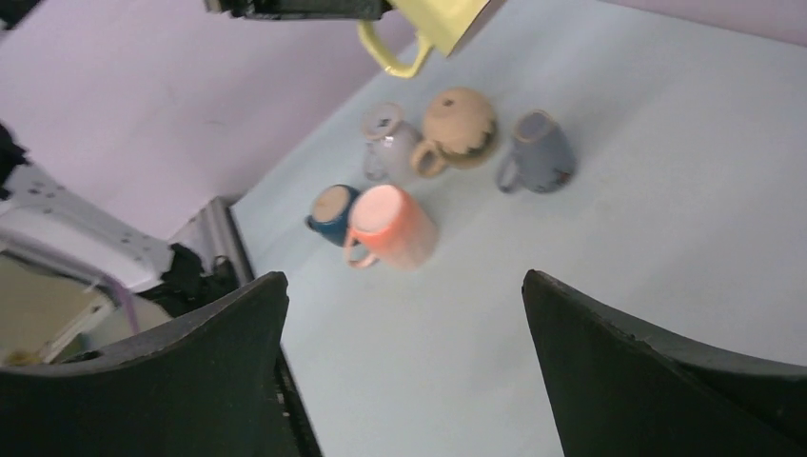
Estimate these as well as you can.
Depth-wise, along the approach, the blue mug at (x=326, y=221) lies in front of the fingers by 29.1 cm.
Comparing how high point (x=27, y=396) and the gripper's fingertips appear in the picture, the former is lower.
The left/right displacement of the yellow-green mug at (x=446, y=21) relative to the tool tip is 2.0 cm to the right.
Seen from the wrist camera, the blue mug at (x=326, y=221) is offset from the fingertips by 11.2 cm to the left.
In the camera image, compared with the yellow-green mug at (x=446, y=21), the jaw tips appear lower.
